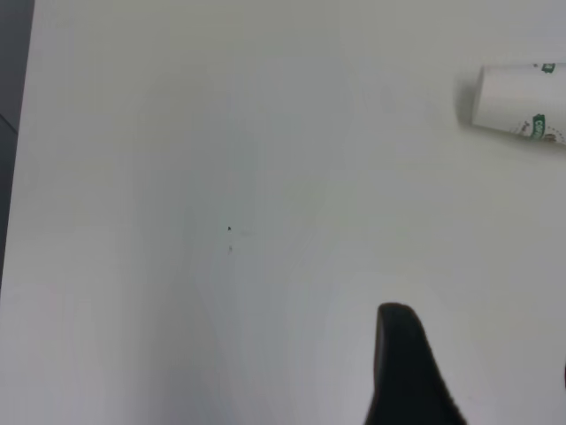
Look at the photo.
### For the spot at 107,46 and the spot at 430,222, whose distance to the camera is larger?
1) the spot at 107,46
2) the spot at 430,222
1) the spot at 107,46

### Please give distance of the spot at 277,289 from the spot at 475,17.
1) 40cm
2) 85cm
1) 40cm

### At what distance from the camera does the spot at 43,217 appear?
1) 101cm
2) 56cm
2) 56cm

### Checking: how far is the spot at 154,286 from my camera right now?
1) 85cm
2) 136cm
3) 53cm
3) 53cm

